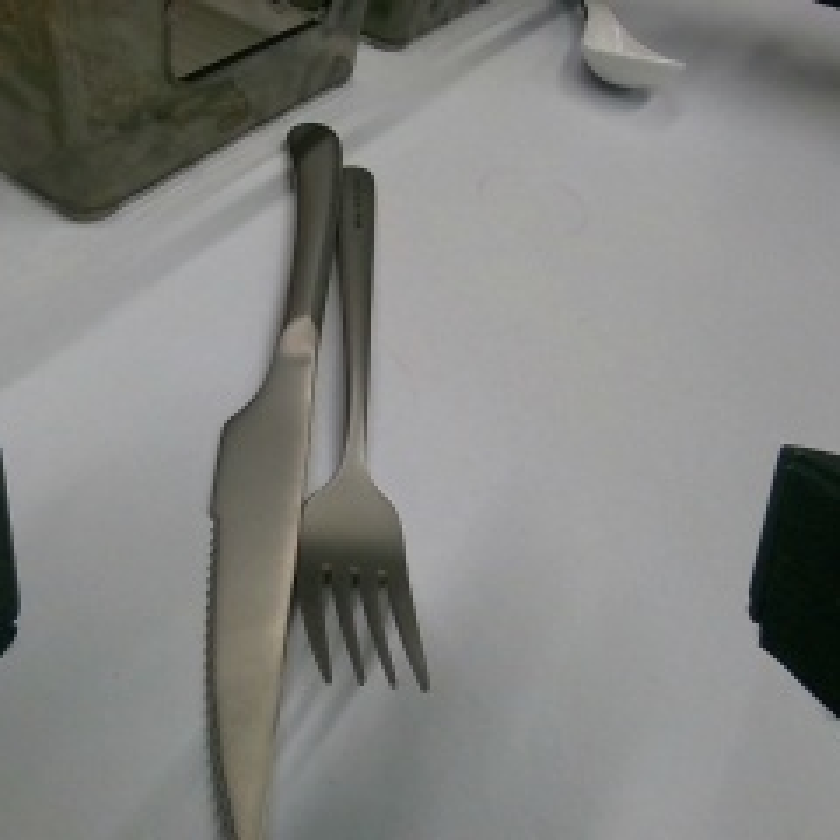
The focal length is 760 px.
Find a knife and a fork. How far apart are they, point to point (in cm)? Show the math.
Knife: at (267, 432), depth ≈ 18.3 cm
Fork: at (355, 554), depth ≈ 16.4 cm
Offset in the image plane ≈ 3.3 cm
Depth offset = 18.3 − 16.4 = 1.9 cm
Straight-line distance = √(offset in the image plane² + depth offset²) = √(3.3² + 1.9²) = 3.8 cm
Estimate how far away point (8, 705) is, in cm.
13.7
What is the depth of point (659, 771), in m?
0.15
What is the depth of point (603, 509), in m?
0.19
